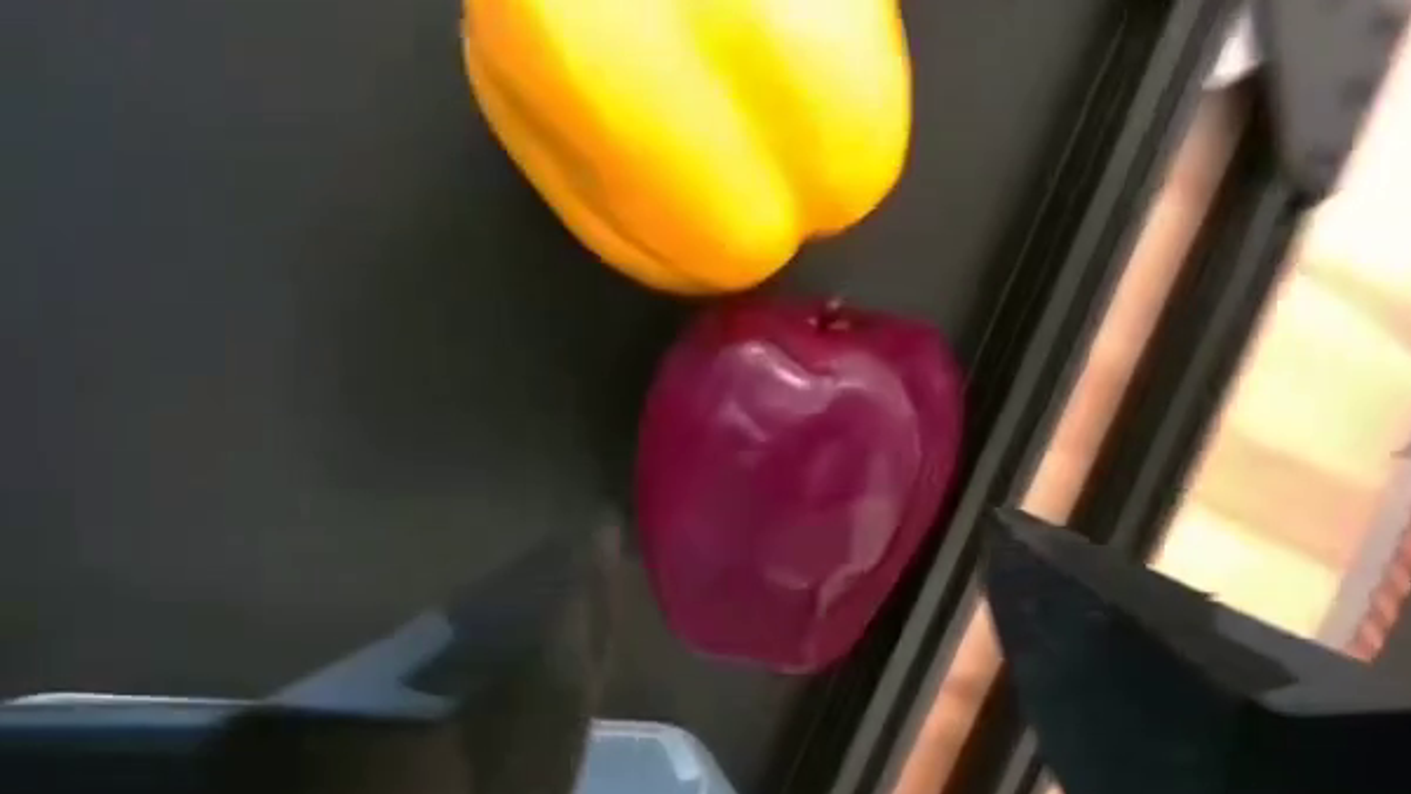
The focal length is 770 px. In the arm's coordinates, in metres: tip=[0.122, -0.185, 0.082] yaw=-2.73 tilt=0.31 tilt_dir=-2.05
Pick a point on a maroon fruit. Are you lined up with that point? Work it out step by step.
Maroon fruit: at (799, 482)
Where the gripper would land: (753, 488)
Error right in the image: about 0.008 m
Error up in the image: about 0.002 m
Image right, in the arm's axes = (cos(yaw), sin(yaw)) = (cos(-2.73), sin(-2.73)) = (-0.916, -0.400)
Image up, in the arm's axes = (-sin(yaw), cos(yaw)) = (0.400, -0.916)
Move = error right * image right + error up * image up = 0.008 * (-0.916, -0.400) + 0.002 * (0.400, -0.916) = (-0.007, -0.005) m
New position = tip + move = (0.122, -0.185) + (-0.007, -0.005) = (0.115, -0.190) m
Distance to move = sqrt((-0.007)^2 + (-0.005)^2) = 0.009 m
Lined up (within 0.02 m)? 0.009 < 0.02, so yes
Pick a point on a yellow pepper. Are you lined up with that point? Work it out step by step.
Yellow pepper: at (693, 118)
Where the gripper would land: (753, 488)
Error right in the image: about -0.012 m
Error up in the image: about 0.065 m
Image right, in the arm's axes = (cos(yaw), sin(yaw)) = (cos(-2.73), sin(-2.73)) = (-0.916, -0.400)
Image up, in the arm's axes = (-sin(yaw), cos(yaw)) = (0.400, -0.916)
Move = error right * image right + error up * image up = -0.012 * (-0.916, -0.400) + 0.065 * (0.400, -0.916) = (0.037, -0.055) m
New position = tip + move = (0.122, -0.185) + (0.037, -0.055) = (0.159, -0.240) m
Distance to move = sqrt(0.037^2 + (-0.055)^2) = 0.066 m
Lined up (within 0.02 m)? 0.066 >= 0.02, so no
